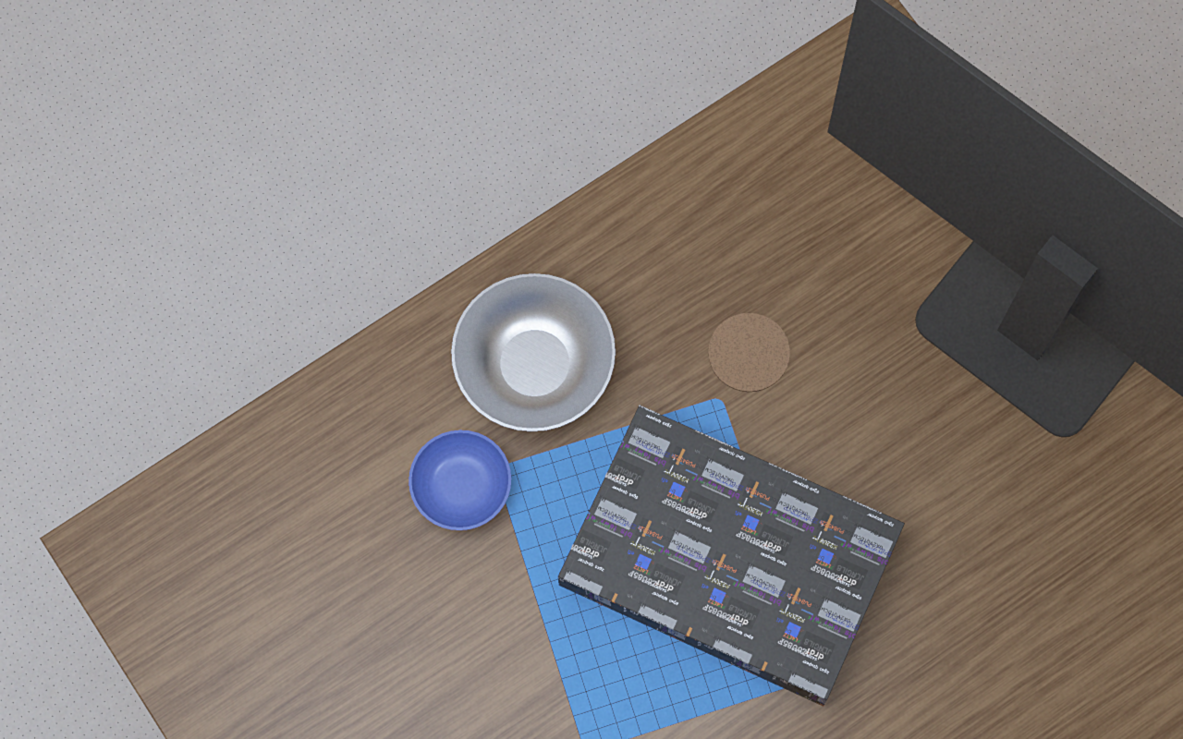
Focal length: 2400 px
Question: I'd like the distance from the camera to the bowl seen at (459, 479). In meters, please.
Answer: 2.59

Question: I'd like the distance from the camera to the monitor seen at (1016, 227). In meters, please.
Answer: 2.42

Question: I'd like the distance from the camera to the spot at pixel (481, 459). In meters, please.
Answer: 2.60

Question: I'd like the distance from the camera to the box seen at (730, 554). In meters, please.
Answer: 2.52

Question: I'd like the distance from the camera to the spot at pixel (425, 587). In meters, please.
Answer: 2.57

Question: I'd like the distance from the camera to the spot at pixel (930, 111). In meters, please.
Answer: 2.33

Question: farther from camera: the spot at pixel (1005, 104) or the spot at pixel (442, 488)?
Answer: spot at pixel (442, 488)

